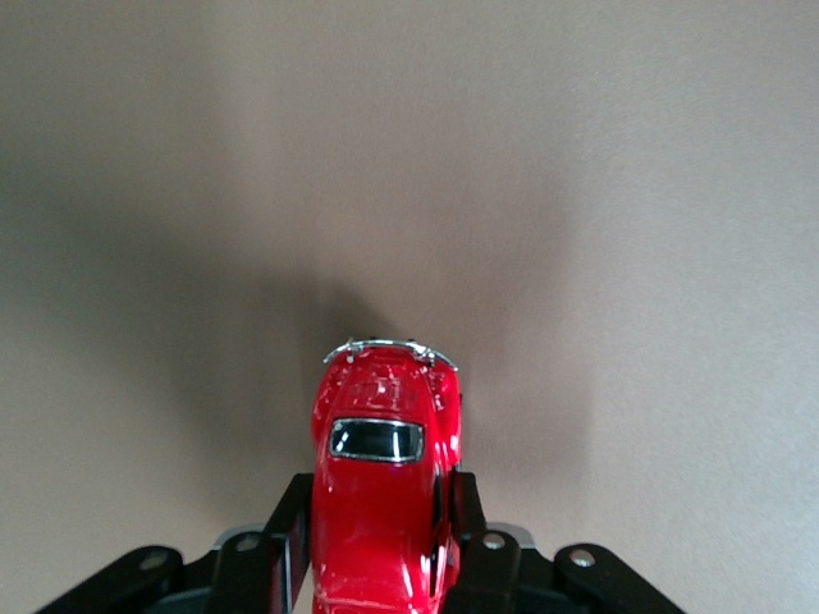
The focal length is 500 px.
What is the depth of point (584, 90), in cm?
14.1
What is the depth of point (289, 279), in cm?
16.8
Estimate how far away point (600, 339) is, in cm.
15.6
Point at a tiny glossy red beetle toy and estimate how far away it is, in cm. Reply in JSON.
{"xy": [385, 553], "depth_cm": 12.9}
